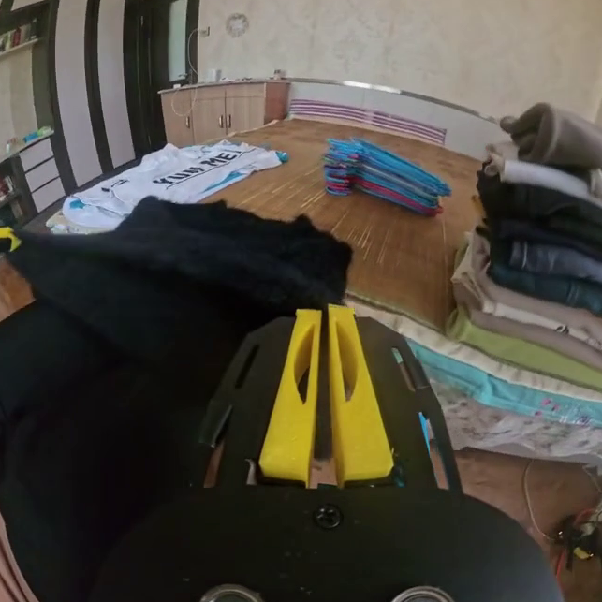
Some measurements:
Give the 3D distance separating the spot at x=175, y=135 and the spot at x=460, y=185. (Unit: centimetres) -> approx. 238.2 cm
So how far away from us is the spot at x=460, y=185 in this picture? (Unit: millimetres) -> approx. 952 mm
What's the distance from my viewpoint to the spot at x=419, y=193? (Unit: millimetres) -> approx. 589 mm
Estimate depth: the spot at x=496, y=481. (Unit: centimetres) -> approx. 57.9 cm
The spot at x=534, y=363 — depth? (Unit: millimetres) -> approx. 311 mm
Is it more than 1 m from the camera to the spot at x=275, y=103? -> yes
